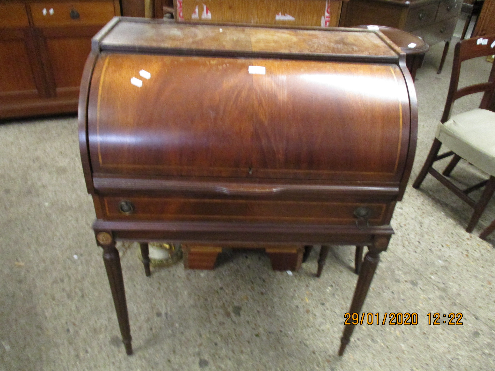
Distance from camera: which is greater, the cylinder roll top lid @ [249, 105] or the tapered turned leg @ [116, 285]? The tapered turned leg
What would a ruler say the cylinder roll top lid @ [249, 105] is, lengthwise? No need to be exact. Spell it out. Three feet
